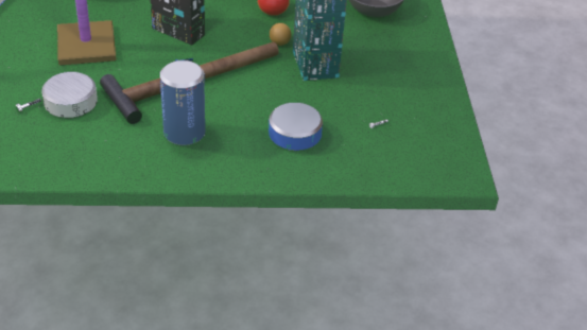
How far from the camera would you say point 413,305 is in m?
1.953

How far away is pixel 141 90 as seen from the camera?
4.761 feet

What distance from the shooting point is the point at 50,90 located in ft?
4.658

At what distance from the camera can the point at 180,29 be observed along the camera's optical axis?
1579 millimetres

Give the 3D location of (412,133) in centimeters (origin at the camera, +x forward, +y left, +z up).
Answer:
(144.1, -19.4, 5.2)

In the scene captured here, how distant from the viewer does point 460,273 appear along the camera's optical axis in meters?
2.027

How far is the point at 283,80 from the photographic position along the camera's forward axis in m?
1.528

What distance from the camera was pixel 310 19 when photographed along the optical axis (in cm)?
144.4

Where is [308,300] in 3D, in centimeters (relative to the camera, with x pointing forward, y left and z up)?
(194.7, -3.3, -29.7)

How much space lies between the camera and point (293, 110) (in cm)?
141.2

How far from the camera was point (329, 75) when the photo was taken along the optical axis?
1533mm
